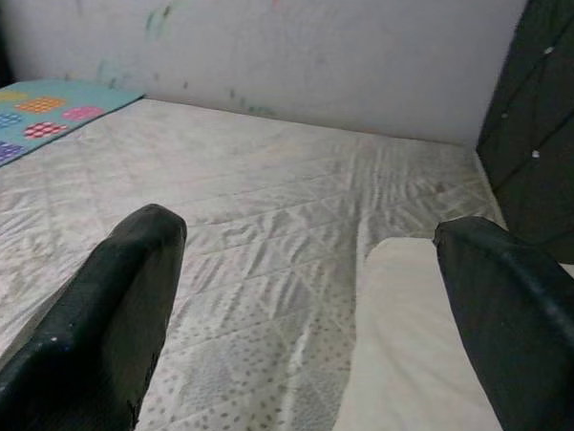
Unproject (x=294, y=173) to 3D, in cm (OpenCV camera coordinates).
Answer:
(1.9, -10.9, 101.1)

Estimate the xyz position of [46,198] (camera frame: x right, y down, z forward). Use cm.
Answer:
(-53.0, -3.8, 84.6)

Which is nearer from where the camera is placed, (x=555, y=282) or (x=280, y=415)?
(x=555, y=282)

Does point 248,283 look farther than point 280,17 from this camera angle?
No

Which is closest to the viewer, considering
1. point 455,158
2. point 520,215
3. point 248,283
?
point 248,283

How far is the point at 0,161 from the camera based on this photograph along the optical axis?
969 mm

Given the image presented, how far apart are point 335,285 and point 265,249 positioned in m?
0.151

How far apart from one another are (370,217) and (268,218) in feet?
0.734

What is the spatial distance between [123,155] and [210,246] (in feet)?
1.541

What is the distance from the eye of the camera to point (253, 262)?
2.348 feet

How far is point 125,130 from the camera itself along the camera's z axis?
1179mm

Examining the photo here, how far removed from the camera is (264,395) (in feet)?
1.667

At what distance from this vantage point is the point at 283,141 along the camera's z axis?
1.171 metres

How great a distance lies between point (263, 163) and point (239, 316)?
52.5cm

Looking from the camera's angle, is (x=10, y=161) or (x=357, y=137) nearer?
(x=10, y=161)

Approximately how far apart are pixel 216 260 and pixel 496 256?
0.663 m

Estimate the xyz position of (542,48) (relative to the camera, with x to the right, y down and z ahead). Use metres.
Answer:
(0.543, -0.356, 0.837)

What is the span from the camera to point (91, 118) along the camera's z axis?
1.231m

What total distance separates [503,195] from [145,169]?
0.861m

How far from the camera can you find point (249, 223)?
0.818 meters

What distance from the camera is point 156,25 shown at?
130.3cm

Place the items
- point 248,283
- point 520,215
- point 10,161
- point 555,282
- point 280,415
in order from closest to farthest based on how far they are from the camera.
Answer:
point 555,282
point 280,415
point 248,283
point 520,215
point 10,161

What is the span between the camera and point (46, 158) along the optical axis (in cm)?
99.8
